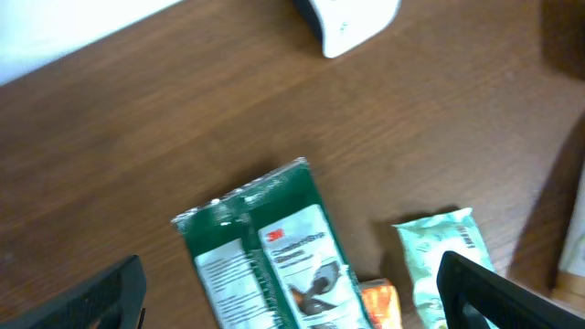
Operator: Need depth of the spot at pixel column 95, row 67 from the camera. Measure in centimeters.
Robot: It's about 32.1cm away.
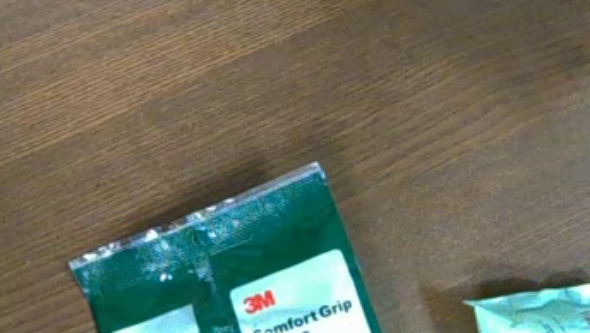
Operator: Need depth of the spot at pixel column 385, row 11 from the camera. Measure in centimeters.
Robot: It's about 33.9cm away.
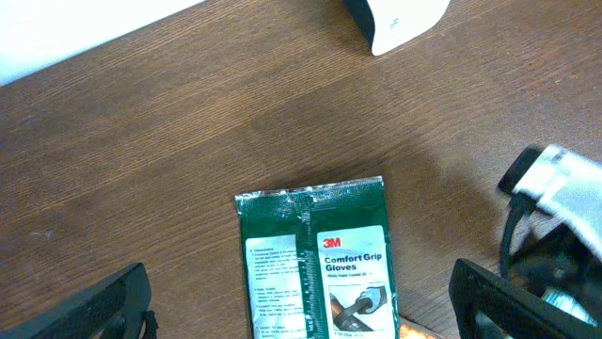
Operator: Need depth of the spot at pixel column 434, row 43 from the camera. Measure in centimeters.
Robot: It's about 33.2cm away.
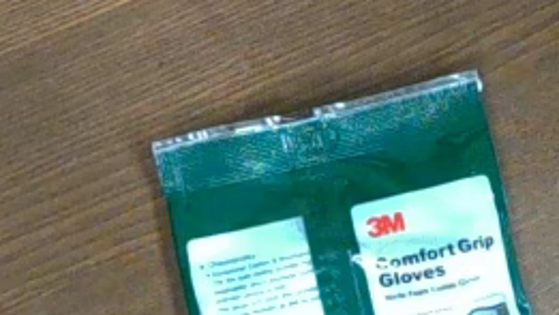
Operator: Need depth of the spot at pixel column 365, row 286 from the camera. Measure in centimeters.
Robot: It's about 29.2cm away.
